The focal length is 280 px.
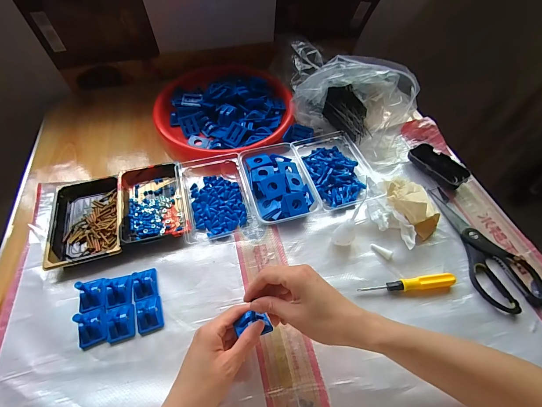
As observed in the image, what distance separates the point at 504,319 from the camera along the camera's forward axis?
399 millimetres

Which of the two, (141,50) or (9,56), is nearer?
(141,50)

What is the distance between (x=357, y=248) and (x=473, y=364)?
0.211 metres

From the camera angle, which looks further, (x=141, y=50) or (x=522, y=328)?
(x=141, y=50)

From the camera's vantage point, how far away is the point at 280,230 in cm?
47.8

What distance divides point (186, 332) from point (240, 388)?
10.2cm

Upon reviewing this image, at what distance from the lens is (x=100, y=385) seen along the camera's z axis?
13.62 inches

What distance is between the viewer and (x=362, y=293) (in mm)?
411

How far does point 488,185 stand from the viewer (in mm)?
1495

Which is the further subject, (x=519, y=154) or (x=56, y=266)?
(x=519, y=154)

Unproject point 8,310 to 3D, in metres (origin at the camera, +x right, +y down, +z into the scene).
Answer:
(-0.373, 0.151, 0.396)

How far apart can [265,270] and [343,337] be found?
10.7 centimetres

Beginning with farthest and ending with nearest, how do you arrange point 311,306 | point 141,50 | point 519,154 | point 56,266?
1. point 519,154
2. point 141,50
3. point 56,266
4. point 311,306

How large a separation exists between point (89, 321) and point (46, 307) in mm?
83

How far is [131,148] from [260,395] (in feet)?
1.712

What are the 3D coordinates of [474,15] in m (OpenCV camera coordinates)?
(0.820, -0.758, 1.126)

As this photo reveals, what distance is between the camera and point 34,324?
38.8 cm

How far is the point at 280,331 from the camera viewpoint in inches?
15.01

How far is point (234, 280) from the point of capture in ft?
1.395

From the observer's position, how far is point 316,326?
286mm

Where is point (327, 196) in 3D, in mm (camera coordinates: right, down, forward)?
(101, -13, 500)

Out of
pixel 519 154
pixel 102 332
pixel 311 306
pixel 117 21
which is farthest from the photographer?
pixel 519 154

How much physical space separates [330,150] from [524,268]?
0.374 meters
